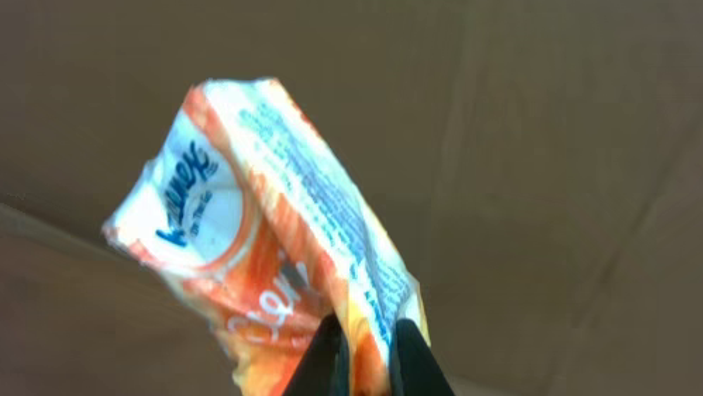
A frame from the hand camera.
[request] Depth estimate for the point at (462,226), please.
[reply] 349 millimeters
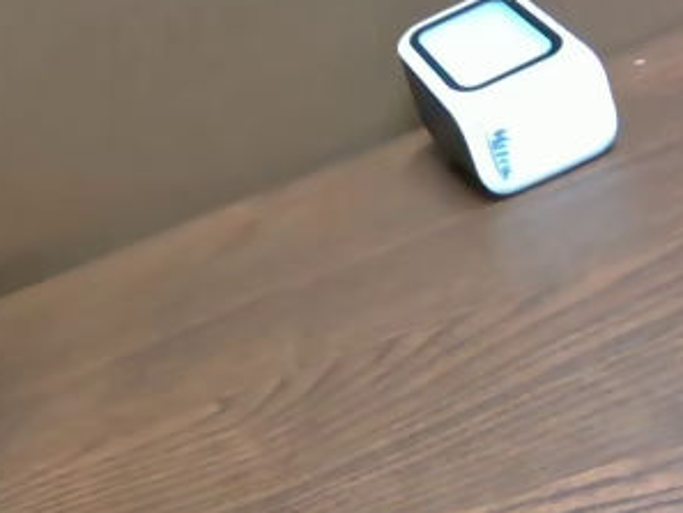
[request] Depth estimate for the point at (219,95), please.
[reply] 601 millimeters
